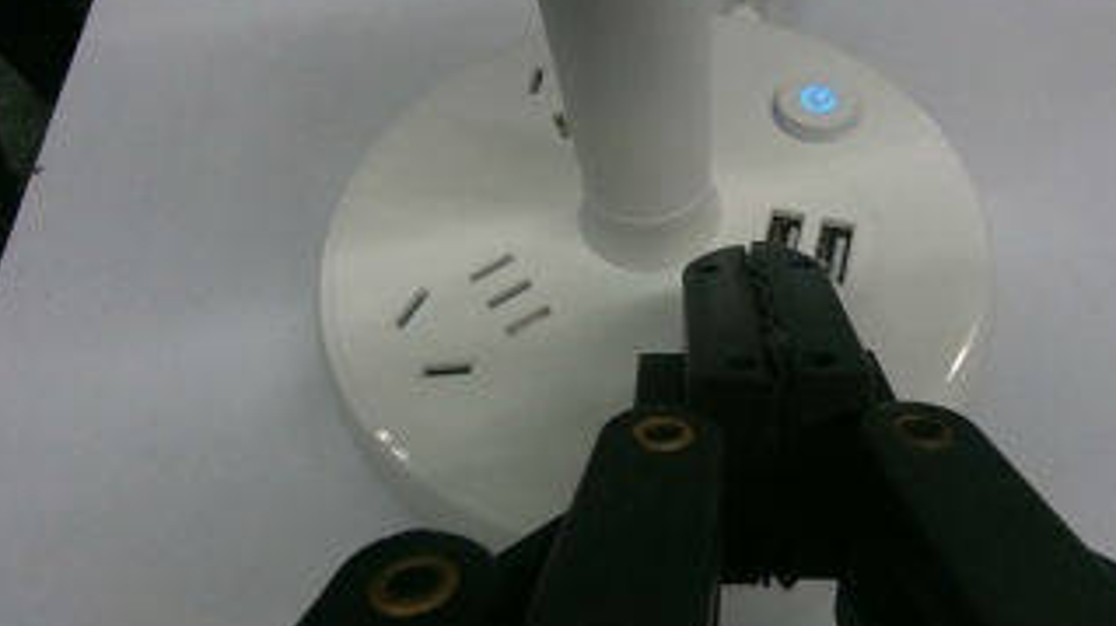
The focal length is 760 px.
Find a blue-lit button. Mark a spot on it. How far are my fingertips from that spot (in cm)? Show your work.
Where the fingertips would meet: at (740, 337), depth ≈ 11.4 cm
Blue-lit button: at (816, 103), depth ≈ 14.4 cm
Forward = object depth − fingertip depth = 14.4 − 11.4 = 3.0 cm
Right of the fingertips ≈ 1.7 cm
Down from the fingertips ≈ -4.2 cm
Straight-line distance = √(forward² + right² + down²) = √(3.0² + 1.7² + (-4.2)²) = 5.4 cm
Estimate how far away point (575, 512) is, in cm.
6.1
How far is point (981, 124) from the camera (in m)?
0.182
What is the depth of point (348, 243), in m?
0.135
